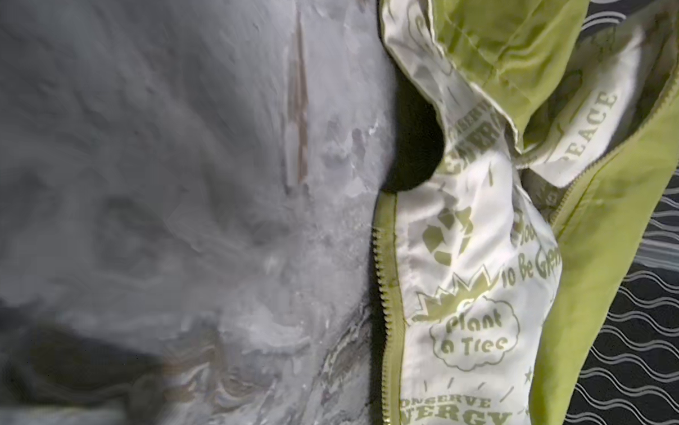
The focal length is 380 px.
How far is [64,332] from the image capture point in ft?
0.23

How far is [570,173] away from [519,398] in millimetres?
133

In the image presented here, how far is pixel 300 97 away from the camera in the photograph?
0.385 ft

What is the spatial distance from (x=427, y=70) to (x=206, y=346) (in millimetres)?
133

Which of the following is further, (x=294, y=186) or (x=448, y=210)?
(x=448, y=210)

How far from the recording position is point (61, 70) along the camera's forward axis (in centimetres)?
6.3

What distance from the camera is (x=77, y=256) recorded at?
0.07 meters

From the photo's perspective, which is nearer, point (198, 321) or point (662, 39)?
point (198, 321)

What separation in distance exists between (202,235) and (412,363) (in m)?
0.14

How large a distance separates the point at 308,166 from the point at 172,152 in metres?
0.05

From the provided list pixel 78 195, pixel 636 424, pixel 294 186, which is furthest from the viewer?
pixel 636 424

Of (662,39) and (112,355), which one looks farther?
(662,39)

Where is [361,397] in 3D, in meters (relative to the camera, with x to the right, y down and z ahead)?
(0.011, 0.096, 0.205)

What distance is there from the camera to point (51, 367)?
6.8cm

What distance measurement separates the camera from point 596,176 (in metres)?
0.27

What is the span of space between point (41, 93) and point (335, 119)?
8.9 cm

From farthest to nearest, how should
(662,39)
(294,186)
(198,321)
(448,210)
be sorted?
(662,39) → (448,210) → (294,186) → (198,321)

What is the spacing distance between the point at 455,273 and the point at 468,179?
0.04m

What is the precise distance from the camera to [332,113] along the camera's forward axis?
0.13 m

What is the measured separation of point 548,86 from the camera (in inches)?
7.84

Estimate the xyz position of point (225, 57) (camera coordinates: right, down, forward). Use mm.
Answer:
(-28, -35, 91)

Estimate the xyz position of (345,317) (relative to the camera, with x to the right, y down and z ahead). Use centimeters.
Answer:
(0.2, 4.5, 17.0)

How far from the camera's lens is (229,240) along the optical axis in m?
0.10
